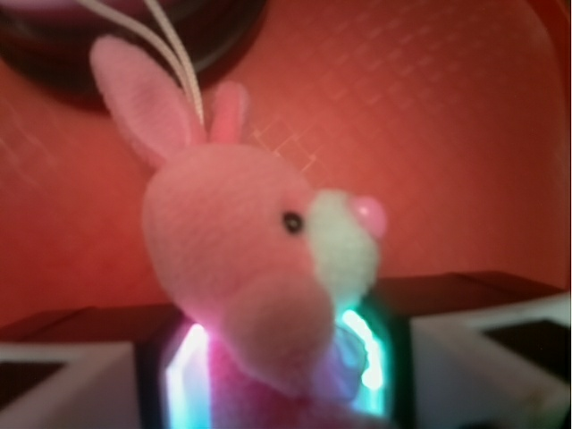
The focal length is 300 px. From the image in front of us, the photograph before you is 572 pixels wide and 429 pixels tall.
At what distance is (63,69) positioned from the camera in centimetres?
7.9

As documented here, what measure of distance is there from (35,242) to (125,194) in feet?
0.101

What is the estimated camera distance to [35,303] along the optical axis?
0.083 metres

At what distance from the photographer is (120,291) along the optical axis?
87 millimetres

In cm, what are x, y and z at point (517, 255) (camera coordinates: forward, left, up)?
(11.0, -9.8, -1.4)

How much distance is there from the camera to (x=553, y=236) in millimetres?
113

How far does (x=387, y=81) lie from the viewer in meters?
0.101

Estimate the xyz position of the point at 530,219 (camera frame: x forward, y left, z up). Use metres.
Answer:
(0.111, -0.105, 0.000)

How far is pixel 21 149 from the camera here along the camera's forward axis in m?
0.083

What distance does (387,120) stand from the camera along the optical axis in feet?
0.332

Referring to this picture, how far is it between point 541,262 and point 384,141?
0.282 feet

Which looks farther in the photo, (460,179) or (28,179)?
(460,179)

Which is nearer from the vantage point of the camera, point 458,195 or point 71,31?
point 71,31

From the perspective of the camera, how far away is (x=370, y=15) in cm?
10.0

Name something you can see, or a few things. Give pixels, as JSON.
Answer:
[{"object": "pink plush bunny", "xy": [242, 242]}]

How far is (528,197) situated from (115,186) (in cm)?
15.2
